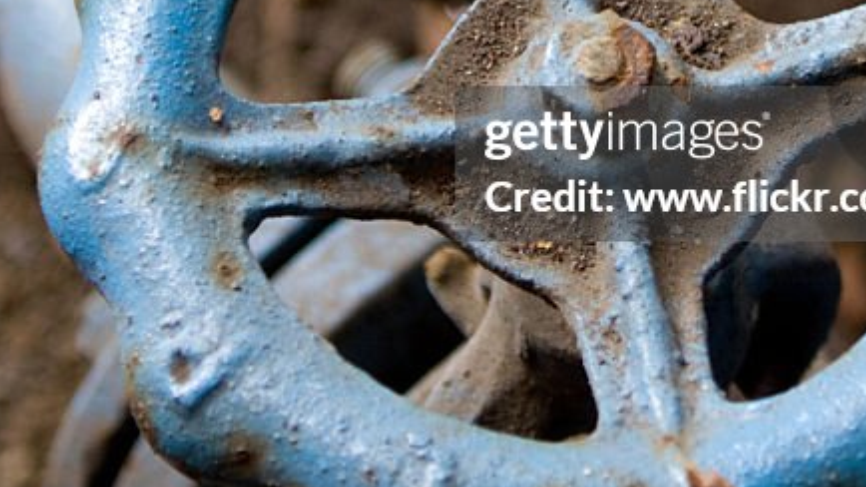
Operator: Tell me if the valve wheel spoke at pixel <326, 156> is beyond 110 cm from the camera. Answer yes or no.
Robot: No.
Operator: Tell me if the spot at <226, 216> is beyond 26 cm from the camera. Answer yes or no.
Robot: Yes.
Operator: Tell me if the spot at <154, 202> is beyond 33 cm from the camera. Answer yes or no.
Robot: Yes.
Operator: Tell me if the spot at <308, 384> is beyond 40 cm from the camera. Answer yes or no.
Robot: Yes.
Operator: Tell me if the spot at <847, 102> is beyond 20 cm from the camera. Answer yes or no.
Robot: Yes.
